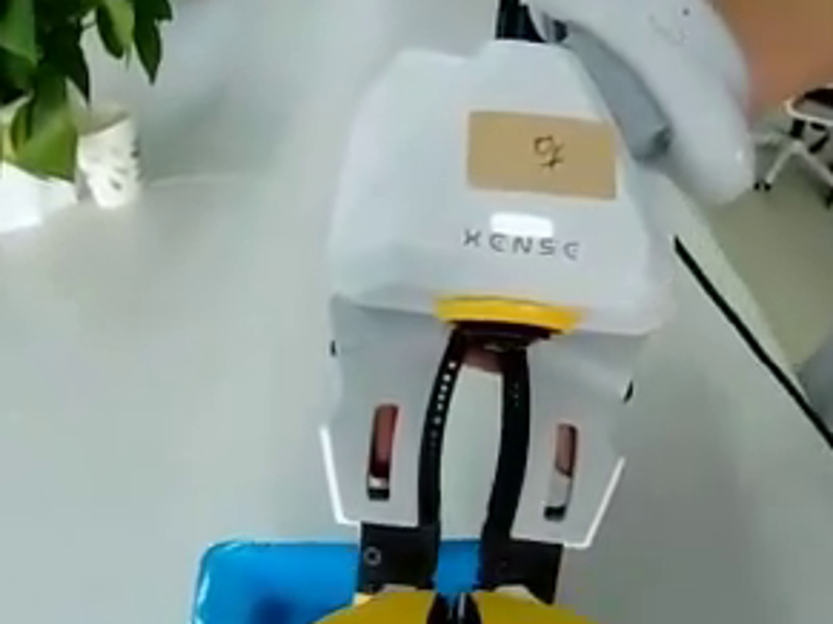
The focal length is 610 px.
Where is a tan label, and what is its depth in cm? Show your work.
Pixel: (531, 153)
Edge pixels: (467, 149), (613, 160)
Size in the image = √((613 − 467)² + (160 − 149)²) = 146 px
Physical size ≈ 2.5 cm
Depth = focal length × physical size ÷ size in the image = 610 × 2.5 ÷ 146 = 10.4 cm
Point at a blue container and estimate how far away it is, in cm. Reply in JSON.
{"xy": [261, 591], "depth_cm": 22.8}
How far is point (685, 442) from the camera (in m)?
0.31
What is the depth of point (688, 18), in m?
0.10
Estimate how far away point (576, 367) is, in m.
0.16
